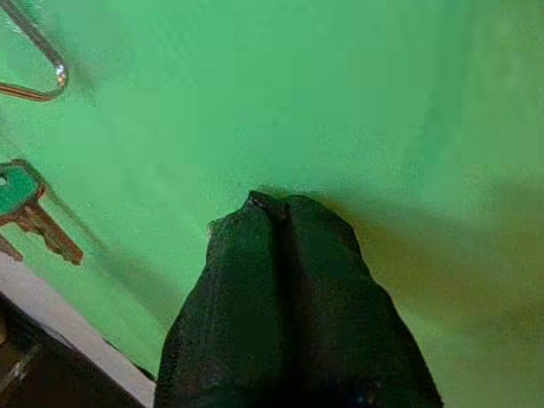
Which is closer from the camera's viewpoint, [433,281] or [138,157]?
[433,281]

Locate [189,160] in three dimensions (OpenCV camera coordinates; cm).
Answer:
(-2.0, -1.0, 11.1)

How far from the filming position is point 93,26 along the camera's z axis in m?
0.092

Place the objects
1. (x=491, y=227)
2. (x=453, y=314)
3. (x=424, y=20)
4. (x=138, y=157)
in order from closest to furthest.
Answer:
(x=424, y=20), (x=491, y=227), (x=453, y=314), (x=138, y=157)

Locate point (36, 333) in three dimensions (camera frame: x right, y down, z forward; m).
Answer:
(-0.355, 0.195, 0.701)

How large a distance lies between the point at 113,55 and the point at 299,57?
44 millimetres

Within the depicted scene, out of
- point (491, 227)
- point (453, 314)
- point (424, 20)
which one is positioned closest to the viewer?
point (424, 20)

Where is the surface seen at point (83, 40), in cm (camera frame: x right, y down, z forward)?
(-4.0, -3.5, 9.7)

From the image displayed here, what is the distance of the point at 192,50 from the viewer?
84 mm

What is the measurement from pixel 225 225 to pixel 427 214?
0.038 m

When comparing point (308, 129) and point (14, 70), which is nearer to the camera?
point (308, 129)

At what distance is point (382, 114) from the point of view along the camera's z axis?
0.246 ft

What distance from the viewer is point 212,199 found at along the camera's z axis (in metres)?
0.119

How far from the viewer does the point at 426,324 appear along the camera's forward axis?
11.0 cm

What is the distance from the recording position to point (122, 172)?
13.6 centimetres

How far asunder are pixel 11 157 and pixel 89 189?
4.8 cm

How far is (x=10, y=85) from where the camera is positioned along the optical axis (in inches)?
5.05

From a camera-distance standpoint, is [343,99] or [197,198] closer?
[343,99]

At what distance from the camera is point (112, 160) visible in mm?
133

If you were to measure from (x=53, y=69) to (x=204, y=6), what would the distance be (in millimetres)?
54

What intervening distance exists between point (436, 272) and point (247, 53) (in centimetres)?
5.5

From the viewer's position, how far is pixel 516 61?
0.061m
